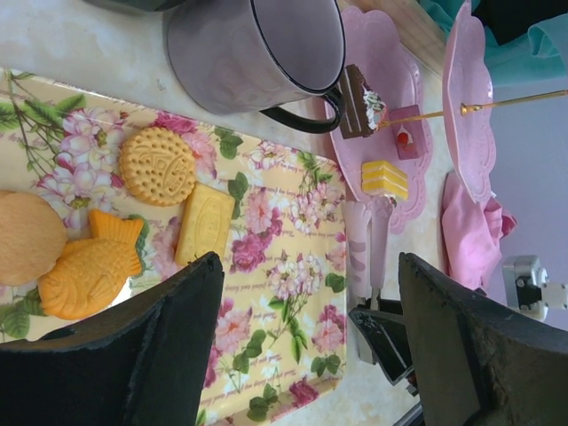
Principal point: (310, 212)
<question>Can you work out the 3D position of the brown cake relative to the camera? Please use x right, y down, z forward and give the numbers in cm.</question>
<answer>5.4, -9.8, 37.7</answer>
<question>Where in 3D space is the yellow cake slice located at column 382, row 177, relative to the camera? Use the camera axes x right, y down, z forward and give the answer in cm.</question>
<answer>7.8, -3.7, 41.1</answer>
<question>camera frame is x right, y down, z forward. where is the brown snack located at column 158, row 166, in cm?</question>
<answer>-9.0, -2.8, 22.8</answer>
